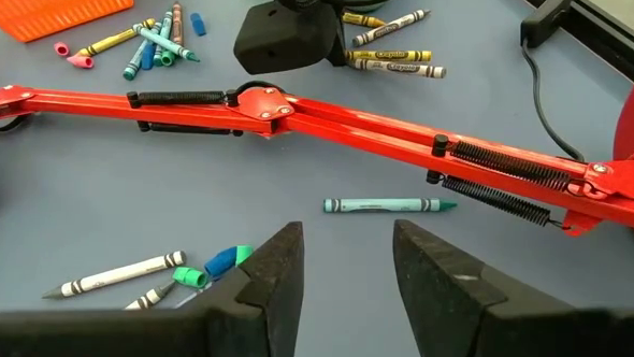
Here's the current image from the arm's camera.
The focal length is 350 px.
Work out which of the point at [124, 103] and the point at [312, 308] is closer to the camera.
point at [312, 308]
The point at [619, 130] is less than 0.4 meters from camera, true?
yes
If you stretched a string from the point at [312, 308] straight to the point at [529, 272], how long would it be (metres)? Number only.
0.135
Roughly how far is the point at [124, 103] from the point at [166, 240] in the actual scene (metres)? Number only.
0.114
What's the z-distance of the point at [229, 209] from the camera (metres)? Number only.
0.250
the point at [166, 240] vs the point at [185, 25], which is further away
point at [185, 25]
Estimate the camera's range to the point at [529, 272]. Answer in metres. Number only.
0.214
How much is the distance from the point at [185, 25] to the point at [229, 209] (metres)? Number only.
0.235
